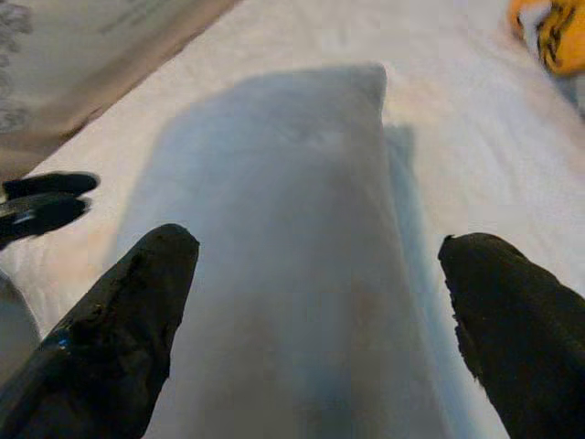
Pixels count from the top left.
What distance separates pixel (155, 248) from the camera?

8.6cm

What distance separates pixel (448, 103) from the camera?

43.1cm

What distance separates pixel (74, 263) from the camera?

49.2cm

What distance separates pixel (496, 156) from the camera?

35.4cm

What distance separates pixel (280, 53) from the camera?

70.8cm

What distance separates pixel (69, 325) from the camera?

6.3cm

